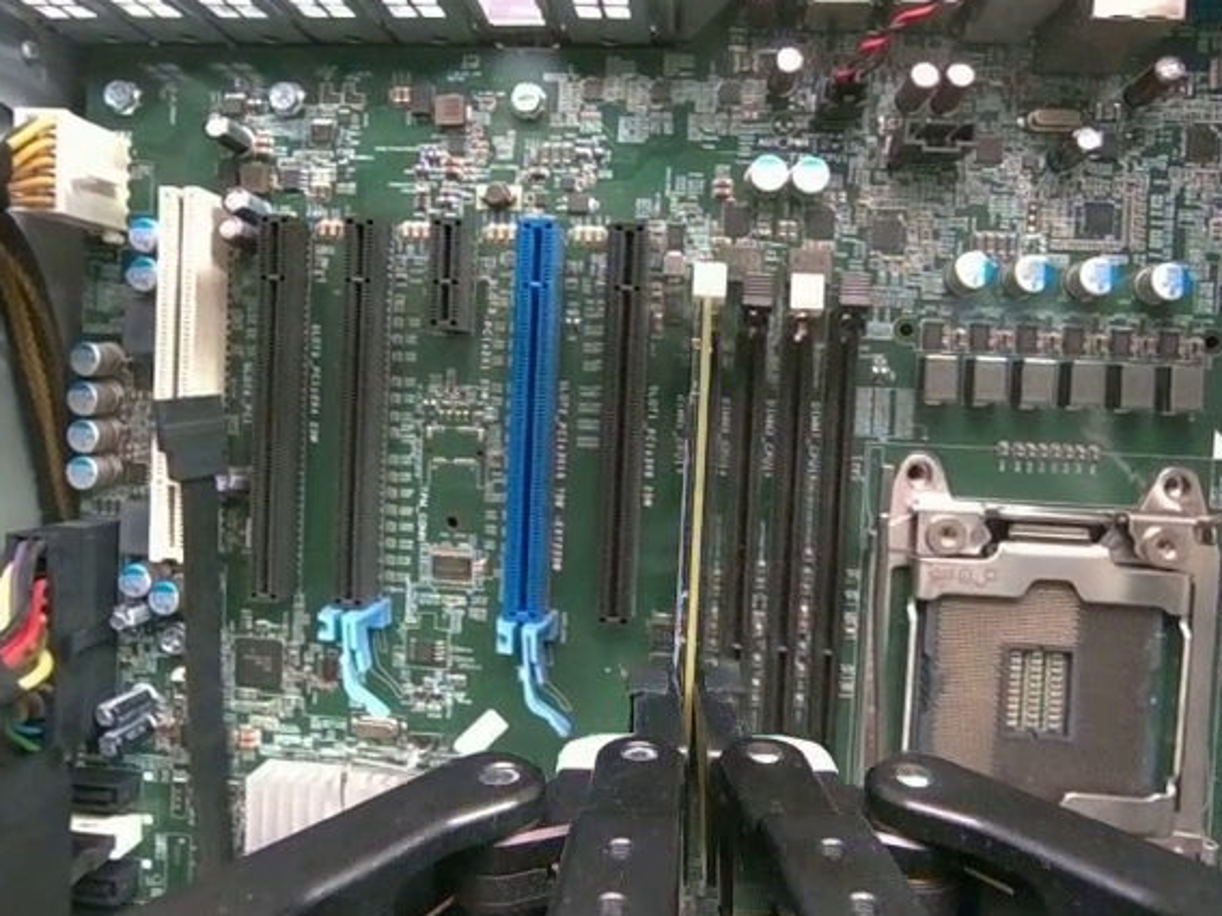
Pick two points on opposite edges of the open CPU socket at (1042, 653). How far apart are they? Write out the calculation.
Physical span ≈ 7.4 cm
Edge pixels: (876, 644), (1214, 663)
Apparent span = sqrt((1214 - 876)^2 + (663 - 644)^2) = 339 px
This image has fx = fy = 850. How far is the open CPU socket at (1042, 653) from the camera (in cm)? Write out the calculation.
Depth = focal length * physical span / apparent span = 850 * 7.4 / 339 = 18.6 cm
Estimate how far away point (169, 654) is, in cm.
20.9
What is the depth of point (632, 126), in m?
0.196
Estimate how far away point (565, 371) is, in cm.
19.9
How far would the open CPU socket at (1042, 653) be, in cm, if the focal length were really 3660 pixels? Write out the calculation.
Depth = focal length * physical span / apparent span = 3660 * 7.4 / 339 = 79.9 cm
